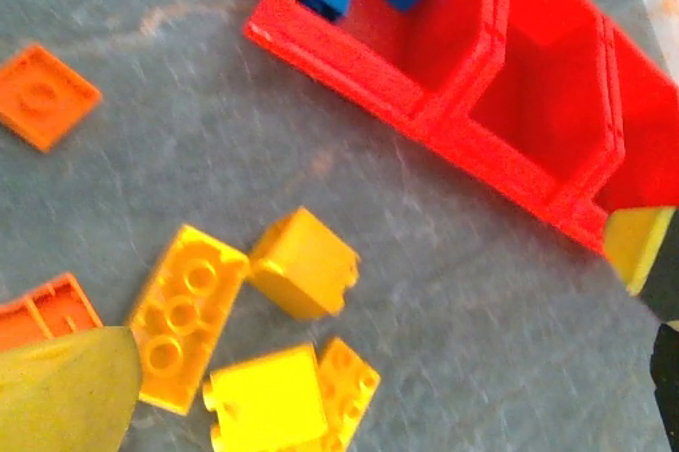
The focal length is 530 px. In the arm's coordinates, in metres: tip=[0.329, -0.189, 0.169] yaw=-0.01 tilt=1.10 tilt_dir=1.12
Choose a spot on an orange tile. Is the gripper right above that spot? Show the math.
Orange tile: at (38, 95)
Where the gripper would land: (151, 391)
Offset right in the picture ~ -0.063 m
Offset up in the picture ~ 0.107 m
Picture right, in the arm's axes = (cos(yaw), sin(yaw)) = (cos(-0.01), sin(-0.01)) = (1.000, -0.010)
Picture up, in the arm's axes = (-sin(yaw), cos(yaw)) = (0.010, 1.000)
Move = offset right * picture right + offset up * picture up = -0.063 * (1.000, -0.010) + 0.107 * (0.010, 1.000) = (-0.062, 0.108) m
Target = tip + move = (0.329, -0.189) + (-0.062, 0.108) = (0.267, -0.081) m
Length of the move = sqrt((-0.062)**2 + 0.108**2) = 0.125 m
Lined up (within 0.02 m)? 0.125 >= 0.02, so no
